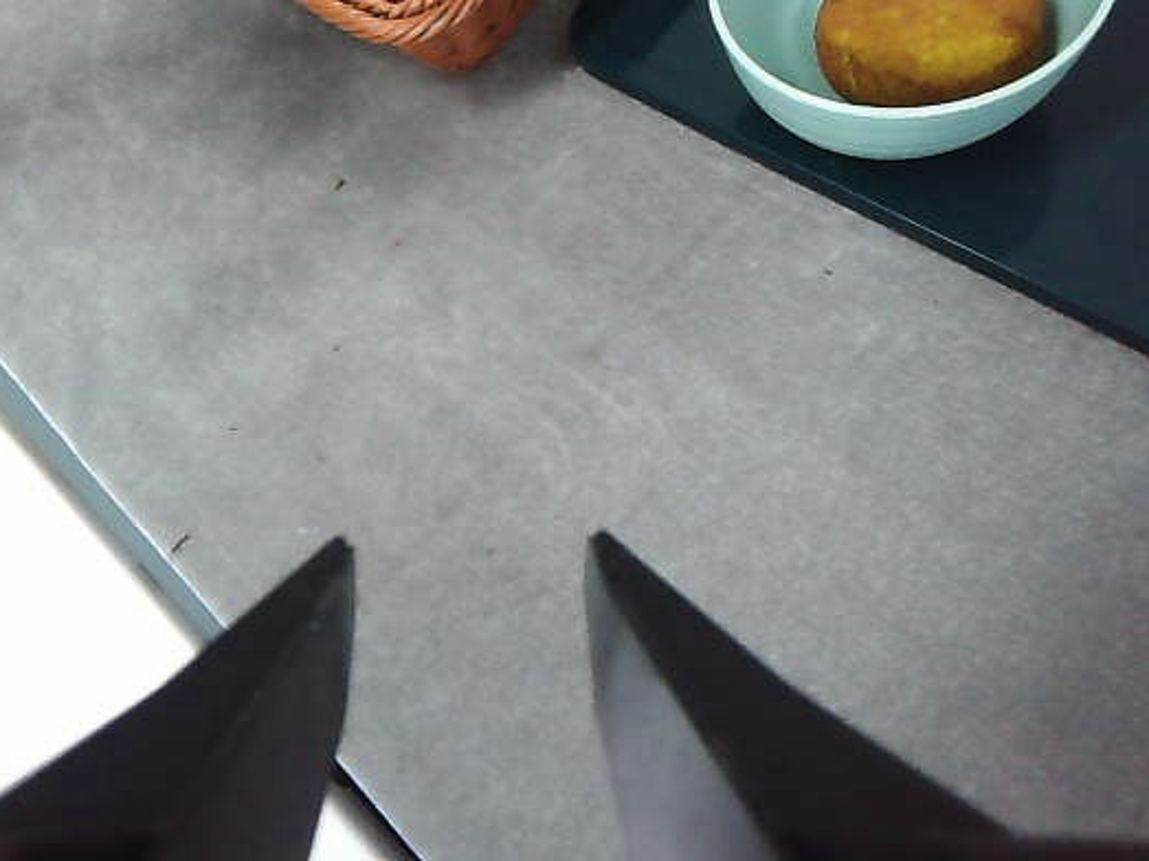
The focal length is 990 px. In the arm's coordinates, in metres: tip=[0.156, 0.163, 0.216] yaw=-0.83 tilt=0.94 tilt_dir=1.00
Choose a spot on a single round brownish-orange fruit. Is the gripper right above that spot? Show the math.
Single round brownish-orange fruit: pixel (932, 18)
Going straight down, the gripper lands at: (691, 762)
Offset right in the picture ≈ 0.105 m
Offset up in the picture ≈ 0.204 m
Picture right, in the arm's axes = (cos(yaw), sin(yaw)) = (cos(-0.83), sin(-0.83)) = (0.675, -0.738)
Picture up, in the arm's axes = (-sin(yaw), cos(yaw)) = (0.738, 0.675)
Move = offset right × picture right + offset up × picture up = 0.105 × (0.675, -0.738) + 0.204 × (0.738, 0.675) = (0.221, 0.060) m
New position = tip + move = (0.156, 0.163) + (0.221, 0.060) = (0.377, 0.223) m
Distance to move = √(0.221² + 0.060²) = 0.229 m
Lined up (within 0.02 m)? 0.229 ≥ 0.02, so no
